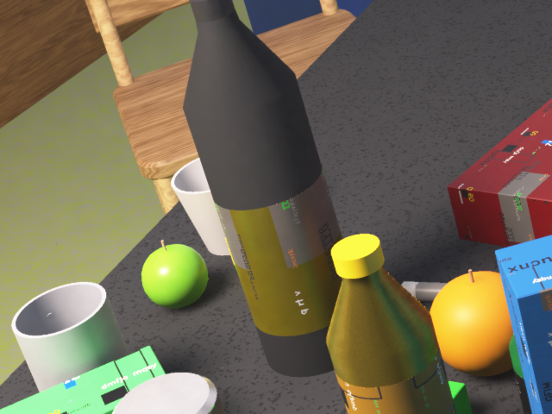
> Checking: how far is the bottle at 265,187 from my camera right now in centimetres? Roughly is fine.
96cm.
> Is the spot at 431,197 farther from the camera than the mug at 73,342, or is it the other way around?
The spot at 431,197.
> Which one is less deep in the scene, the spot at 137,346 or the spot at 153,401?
The spot at 153,401.
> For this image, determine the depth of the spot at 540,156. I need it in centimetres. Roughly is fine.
114cm.
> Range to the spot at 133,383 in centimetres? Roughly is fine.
96cm.
